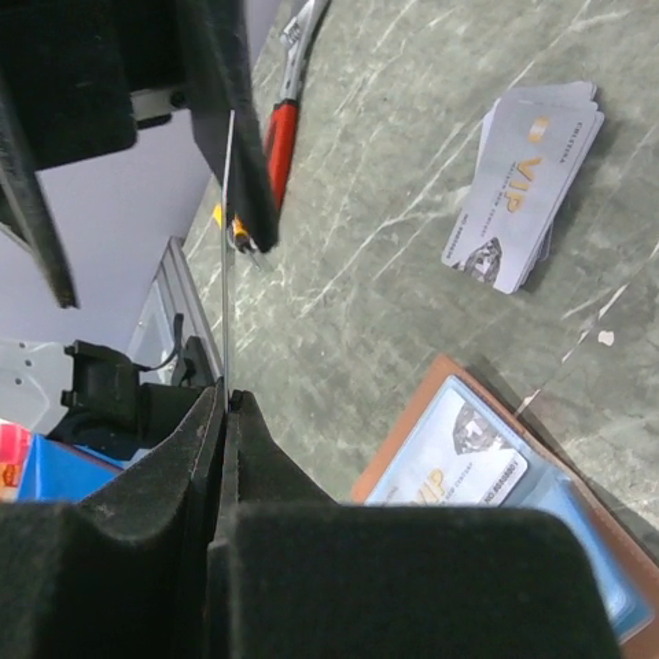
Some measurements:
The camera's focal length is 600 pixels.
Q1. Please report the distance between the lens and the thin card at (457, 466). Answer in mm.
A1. Approximately 282 millimeters.

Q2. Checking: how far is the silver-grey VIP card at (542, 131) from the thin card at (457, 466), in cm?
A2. Approximately 16.3 centimeters.

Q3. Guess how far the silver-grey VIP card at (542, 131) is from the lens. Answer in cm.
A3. Approximately 27.9 centimeters.

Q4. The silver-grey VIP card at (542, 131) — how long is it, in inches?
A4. Approximately 3.4 inches.

